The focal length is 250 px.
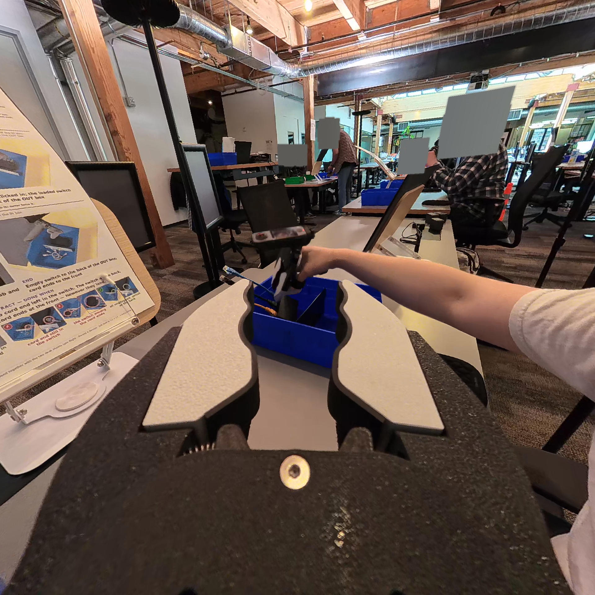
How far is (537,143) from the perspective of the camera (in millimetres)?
4698

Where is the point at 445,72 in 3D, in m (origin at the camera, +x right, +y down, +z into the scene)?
(2.710, -4.114, 4.562)

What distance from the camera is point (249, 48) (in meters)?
4.157

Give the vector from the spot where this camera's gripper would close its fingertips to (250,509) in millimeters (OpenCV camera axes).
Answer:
(-7, 46, -100)

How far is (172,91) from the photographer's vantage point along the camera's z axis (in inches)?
188.85

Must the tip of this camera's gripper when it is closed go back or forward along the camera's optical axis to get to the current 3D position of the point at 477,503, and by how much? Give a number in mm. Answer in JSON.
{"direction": "back", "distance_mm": 96}

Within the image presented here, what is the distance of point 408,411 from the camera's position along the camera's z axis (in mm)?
65

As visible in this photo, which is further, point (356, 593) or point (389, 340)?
point (389, 340)

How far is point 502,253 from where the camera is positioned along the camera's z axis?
2.892 metres

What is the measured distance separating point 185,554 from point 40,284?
473mm

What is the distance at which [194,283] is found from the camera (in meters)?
2.626

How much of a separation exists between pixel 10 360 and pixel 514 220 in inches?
100.26

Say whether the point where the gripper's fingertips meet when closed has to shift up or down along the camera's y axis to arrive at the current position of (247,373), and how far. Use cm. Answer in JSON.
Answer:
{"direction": "down", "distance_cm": 3.1}

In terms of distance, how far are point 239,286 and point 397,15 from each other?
6.630 metres

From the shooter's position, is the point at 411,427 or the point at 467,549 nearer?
the point at 467,549

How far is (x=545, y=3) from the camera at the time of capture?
142.80 inches

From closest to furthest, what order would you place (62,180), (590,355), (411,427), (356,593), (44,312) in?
(356,593)
(411,427)
(590,355)
(44,312)
(62,180)

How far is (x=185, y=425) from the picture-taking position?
61mm

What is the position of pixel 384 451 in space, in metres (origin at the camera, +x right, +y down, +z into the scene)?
(0.023, 0.041, 0.066)

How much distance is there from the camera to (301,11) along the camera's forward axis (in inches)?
178.54

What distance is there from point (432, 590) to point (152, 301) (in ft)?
1.742

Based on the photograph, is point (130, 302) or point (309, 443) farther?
point (130, 302)

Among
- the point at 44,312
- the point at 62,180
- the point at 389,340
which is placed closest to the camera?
the point at 389,340

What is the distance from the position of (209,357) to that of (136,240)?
3.526 ft

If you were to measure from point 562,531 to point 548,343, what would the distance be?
0.325 metres

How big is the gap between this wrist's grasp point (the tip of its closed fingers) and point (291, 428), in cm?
32.8

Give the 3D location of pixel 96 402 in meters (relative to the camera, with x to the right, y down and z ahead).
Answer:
(-0.363, 0.190, 0.450)
